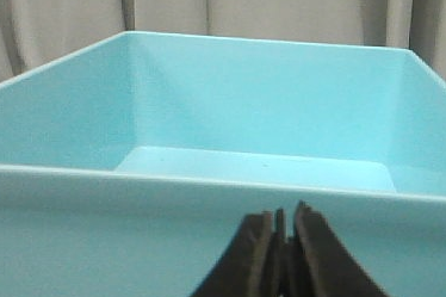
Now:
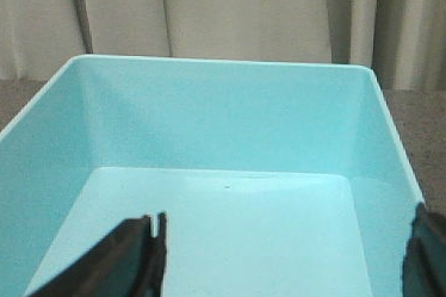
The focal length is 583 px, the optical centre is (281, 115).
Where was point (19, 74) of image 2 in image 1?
hidden
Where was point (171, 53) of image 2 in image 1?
hidden
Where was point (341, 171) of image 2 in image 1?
[381, 159]
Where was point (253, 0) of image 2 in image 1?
[293, 13]
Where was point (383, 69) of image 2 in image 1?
hidden
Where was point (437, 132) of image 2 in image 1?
out of view
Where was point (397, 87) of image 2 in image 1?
hidden
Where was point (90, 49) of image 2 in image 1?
hidden
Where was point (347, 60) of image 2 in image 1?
hidden
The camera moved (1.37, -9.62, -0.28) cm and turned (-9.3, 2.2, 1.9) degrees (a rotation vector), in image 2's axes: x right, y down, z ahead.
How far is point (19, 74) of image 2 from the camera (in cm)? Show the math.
Match in image 1: hidden, so can't triangulate
Depth by eye ≈ 68.0 cm
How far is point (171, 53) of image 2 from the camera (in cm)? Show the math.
Match in image 1: hidden, so can't triangulate
Depth by eye ≈ 66.7 cm
